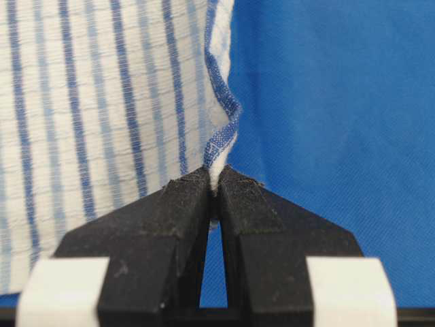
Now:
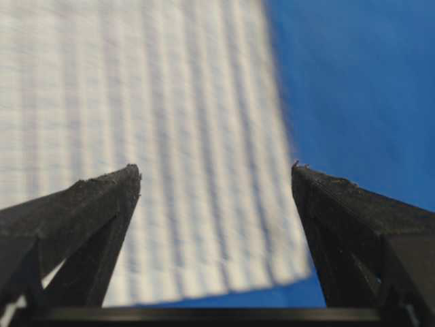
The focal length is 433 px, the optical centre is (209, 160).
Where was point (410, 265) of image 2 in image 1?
on the gripper
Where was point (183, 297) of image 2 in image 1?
hidden
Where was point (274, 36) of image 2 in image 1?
out of view
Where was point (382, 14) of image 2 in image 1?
out of view
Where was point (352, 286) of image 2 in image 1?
on the gripper
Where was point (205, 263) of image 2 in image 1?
hidden
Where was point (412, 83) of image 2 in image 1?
out of view
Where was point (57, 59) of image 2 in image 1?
out of view
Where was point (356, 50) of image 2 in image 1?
out of view
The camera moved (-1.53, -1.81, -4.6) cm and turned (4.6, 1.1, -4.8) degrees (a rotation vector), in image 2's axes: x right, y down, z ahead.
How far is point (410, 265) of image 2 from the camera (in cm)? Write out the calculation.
Match in image 1: it moves with the camera, so can't triangulate
Estimated depth ~ 8.7 cm
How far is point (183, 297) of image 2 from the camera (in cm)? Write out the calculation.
Match in image 1: hidden, so can't triangulate
Estimated depth ~ 24.8 cm
